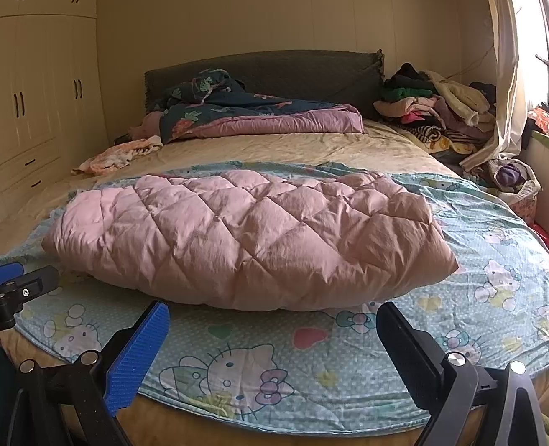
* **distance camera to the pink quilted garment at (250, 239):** 266mm
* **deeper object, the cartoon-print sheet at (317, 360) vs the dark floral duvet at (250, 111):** the dark floral duvet
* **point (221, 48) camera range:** 1976mm
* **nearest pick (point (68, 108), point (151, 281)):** point (151, 281)
